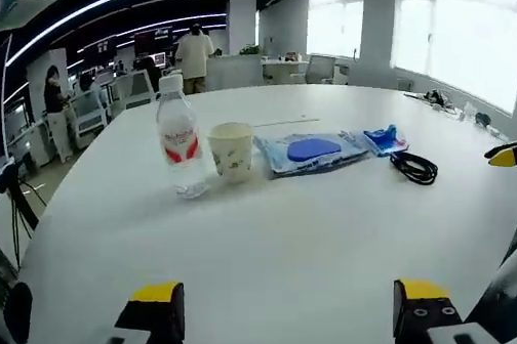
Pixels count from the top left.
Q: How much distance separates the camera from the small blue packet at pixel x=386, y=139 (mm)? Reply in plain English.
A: In camera coordinates, the small blue packet at pixel x=386, y=139 has a depth of 480 mm.
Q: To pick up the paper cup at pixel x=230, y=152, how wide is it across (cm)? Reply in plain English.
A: The span of the paper cup at pixel x=230, y=152 from edge to edge is 5.8 cm.
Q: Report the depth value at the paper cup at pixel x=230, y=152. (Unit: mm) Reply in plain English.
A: The camera is separated from the paper cup at pixel x=230, y=152 by 295 mm.
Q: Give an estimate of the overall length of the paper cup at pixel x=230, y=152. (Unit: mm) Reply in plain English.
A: Tip to tip, the paper cup at pixel x=230, y=152 measures about 94 mm.
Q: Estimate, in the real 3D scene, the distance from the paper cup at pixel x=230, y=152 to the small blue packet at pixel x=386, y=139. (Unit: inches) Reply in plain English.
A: Taking depth into account, the paper cup at pixel x=230, y=152 and the small blue packet at pixel x=386, y=139 are 14.8 in apart.
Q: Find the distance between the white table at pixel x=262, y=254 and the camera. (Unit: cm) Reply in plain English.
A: The white table at pixel x=262, y=254 is at a depth of 23.0 cm.
